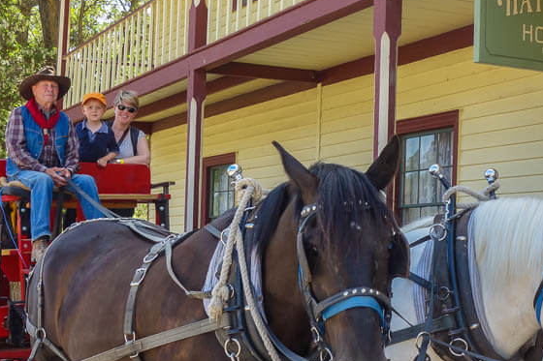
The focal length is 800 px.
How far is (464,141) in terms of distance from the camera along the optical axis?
798cm

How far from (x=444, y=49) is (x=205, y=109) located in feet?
18.3

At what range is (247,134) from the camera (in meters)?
11.9

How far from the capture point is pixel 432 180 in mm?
8393

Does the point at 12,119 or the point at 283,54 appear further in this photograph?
the point at 283,54

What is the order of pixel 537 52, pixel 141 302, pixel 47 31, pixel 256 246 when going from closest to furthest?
pixel 256 246, pixel 141 302, pixel 537 52, pixel 47 31

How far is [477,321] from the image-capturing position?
3.22 metres

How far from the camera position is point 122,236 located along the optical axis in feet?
14.2

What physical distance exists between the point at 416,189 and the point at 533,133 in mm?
1757

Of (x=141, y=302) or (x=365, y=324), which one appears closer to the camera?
(x=365, y=324)

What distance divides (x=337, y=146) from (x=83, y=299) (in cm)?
622

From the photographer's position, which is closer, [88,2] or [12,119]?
[12,119]

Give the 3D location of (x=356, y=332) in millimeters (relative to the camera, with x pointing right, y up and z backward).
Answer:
(259, -466, -2434)

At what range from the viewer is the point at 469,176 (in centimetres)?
795

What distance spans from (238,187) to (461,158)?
525 centimetres

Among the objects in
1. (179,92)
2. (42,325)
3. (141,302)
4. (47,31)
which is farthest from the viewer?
(47,31)

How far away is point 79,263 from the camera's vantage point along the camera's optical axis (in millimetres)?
4293

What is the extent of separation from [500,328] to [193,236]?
1.34 meters

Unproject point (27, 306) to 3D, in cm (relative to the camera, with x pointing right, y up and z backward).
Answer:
(-145, -75, -473)

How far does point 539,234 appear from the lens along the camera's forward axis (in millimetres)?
3100

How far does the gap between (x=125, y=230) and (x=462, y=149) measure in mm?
4531

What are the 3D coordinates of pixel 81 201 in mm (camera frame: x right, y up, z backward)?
(-1304, -151, -5533)

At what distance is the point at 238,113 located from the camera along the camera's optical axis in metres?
12.1
